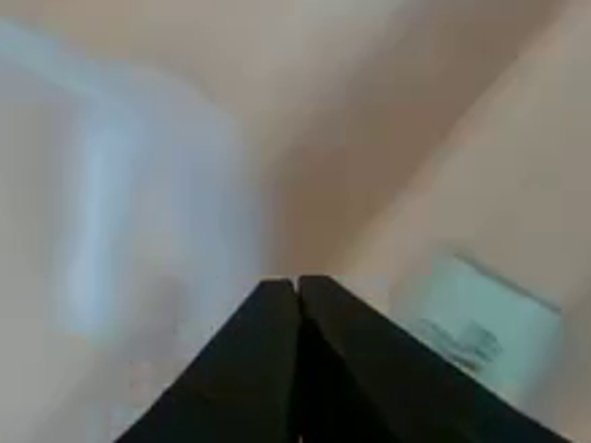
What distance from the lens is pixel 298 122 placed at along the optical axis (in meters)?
0.223

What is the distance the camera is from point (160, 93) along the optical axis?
23.0 centimetres

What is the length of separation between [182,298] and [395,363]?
0.537 feet

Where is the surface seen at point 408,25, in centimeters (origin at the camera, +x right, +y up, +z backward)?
(2.7, 4.7, -21.2)

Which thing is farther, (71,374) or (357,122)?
(71,374)

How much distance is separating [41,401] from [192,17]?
0.400ft

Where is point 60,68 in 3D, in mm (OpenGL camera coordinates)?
(-65, 42, -235)

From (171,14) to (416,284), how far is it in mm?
94

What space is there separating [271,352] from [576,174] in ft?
0.480

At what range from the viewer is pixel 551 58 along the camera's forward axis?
0.206 metres

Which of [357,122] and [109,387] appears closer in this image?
[357,122]

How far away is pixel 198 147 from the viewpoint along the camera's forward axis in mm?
230

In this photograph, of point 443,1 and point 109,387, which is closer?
point 443,1

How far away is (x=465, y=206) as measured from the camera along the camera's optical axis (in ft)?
0.714

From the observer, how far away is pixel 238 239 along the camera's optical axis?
233mm

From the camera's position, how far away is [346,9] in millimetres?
214

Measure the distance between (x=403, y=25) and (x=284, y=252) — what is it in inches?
2.57

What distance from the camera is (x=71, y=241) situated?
24.5 centimetres

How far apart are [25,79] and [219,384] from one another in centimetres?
18.5

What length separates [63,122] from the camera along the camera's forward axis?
238 millimetres

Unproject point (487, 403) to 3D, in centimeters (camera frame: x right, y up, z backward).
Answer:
(1.6, -1.5, -7.4)
